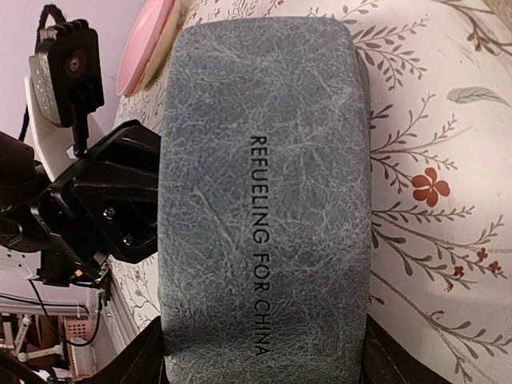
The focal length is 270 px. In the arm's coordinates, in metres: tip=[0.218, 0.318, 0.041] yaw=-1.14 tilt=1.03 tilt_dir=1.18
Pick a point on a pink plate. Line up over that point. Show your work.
Pink plate: at (136, 70)
Where the gripper would land: (260, 330)
Offset right in the image ≈ -0.221 m
Offset up in the image ≈ 0.258 m
Image right, in the arm's axes = (cos(yaw), sin(yaw)) = (cos(-1.14), sin(-1.14)) = (0.418, -0.909)
Image up, in the arm's axes = (-sin(yaw), cos(yaw)) = (0.909, 0.418)
Move = offset right × image right + offset up × image up = -0.221 × (0.418, -0.909) + 0.258 × (0.909, 0.418) = (0.142, 0.309) m
Goal = tip + move = (0.218, 0.318) + (0.142, 0.309) = (0.360, 0.627) m
Length of the move = √(0.142² + 0.309²) = 0.340 m
Already lined up (within 0.02 m)? 0.340 ≥ 0.02, so no
